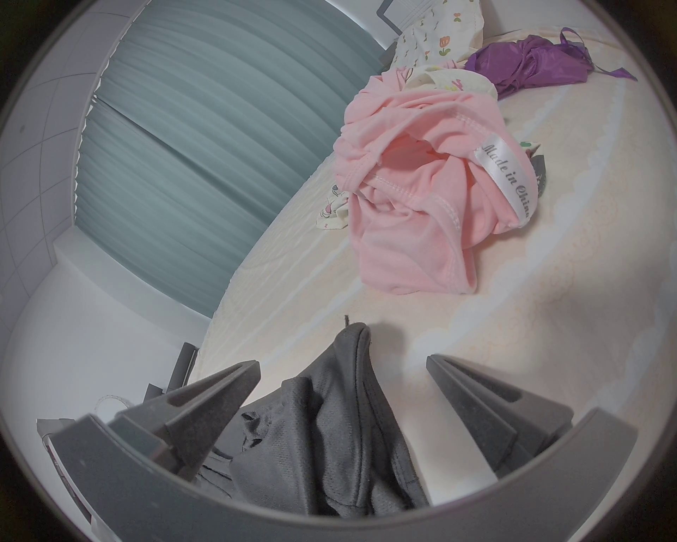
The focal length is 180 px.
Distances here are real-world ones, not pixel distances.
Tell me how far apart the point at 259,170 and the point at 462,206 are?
1.523 meters

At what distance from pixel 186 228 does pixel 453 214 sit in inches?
80.09

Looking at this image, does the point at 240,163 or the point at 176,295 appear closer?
the point at 240,163

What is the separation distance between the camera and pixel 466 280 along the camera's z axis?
0.077 m

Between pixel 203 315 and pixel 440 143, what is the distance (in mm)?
2836

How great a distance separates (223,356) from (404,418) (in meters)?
0.487

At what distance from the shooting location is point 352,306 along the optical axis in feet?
0.506

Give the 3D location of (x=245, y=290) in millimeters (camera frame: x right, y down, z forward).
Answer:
(-305, 63, 565)

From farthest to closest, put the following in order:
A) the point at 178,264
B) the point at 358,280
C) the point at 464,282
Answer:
the point at 178,264, the point at 358,280, the point at 464,282

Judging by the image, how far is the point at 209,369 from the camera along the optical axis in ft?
1.532

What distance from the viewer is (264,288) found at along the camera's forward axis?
1.322 feet

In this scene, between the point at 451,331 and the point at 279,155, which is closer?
the point at 451,331

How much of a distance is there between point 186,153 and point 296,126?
0.897m

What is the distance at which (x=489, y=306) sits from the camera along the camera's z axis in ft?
0.249

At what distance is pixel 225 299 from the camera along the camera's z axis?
1.008 m

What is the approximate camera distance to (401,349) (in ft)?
0.333

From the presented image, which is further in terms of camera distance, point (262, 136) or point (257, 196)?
point (257, 196)

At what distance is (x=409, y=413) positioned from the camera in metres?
0.077

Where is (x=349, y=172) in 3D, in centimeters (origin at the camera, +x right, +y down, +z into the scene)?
(0.9, -8.0, 13.6)

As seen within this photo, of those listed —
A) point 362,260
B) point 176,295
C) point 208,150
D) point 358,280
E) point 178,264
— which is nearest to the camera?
point 362,260

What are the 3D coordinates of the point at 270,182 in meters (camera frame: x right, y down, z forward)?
(-0.529, -0.695, 1.296)

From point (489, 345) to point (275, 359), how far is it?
0.694 feet

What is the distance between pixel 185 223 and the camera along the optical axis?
1.376 m
